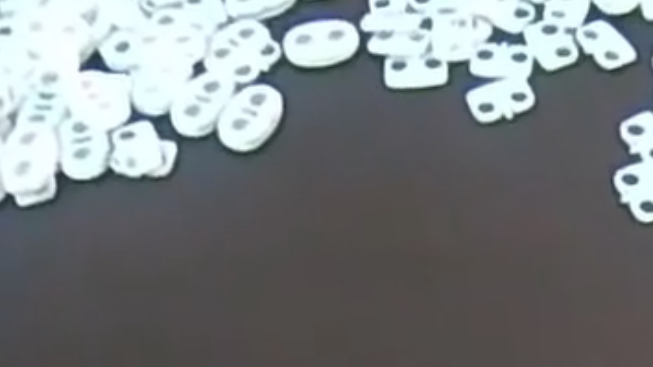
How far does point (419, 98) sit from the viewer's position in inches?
14.94

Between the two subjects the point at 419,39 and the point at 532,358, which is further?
the point at 419,39

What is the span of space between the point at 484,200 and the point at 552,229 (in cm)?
2.1

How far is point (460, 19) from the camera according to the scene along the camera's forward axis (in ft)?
1.292

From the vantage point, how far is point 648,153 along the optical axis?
1.162 feet

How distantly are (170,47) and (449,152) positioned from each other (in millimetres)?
93

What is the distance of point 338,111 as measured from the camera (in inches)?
14.94

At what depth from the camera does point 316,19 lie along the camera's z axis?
0.398 meters

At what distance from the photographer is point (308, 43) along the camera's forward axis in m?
0.393

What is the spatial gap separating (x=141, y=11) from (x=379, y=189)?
0.100m

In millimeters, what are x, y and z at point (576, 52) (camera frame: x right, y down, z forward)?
(74, -39, 381)

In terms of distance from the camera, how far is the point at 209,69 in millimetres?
391

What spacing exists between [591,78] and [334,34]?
78 mm

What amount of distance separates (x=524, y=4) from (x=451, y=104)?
0.043 metres

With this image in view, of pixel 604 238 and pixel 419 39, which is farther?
pixel 419 39

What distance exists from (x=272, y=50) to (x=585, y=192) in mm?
107

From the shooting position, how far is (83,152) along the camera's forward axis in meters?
0.378

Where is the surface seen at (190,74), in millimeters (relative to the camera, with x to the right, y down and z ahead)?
(-40, -32, 392)

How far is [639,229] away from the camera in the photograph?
0.341m

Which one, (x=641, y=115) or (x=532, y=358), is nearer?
(x=532, y=358)

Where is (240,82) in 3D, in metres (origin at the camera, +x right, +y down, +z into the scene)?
(-0.025, -0.030, 0.389)
